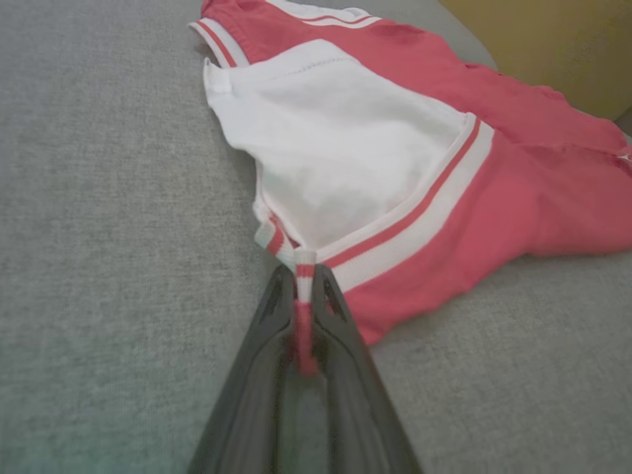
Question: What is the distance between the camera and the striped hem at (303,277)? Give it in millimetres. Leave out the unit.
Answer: 94

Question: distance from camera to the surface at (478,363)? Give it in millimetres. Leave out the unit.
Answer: 118

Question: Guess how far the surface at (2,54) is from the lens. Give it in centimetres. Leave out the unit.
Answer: 12.6

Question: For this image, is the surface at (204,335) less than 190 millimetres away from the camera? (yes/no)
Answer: Yes.

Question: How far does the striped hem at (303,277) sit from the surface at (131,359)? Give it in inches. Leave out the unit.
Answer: 2.0

